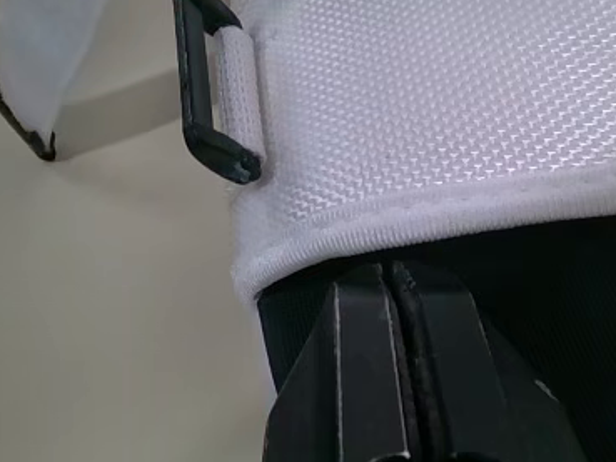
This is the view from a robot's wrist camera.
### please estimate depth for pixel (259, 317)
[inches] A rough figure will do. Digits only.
4

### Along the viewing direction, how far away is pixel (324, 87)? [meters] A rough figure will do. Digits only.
0.11

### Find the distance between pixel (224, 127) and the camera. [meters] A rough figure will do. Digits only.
0.11

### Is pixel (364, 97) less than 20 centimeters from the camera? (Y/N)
Y

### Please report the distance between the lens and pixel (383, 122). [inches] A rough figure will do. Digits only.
4

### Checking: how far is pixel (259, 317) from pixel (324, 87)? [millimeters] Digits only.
41

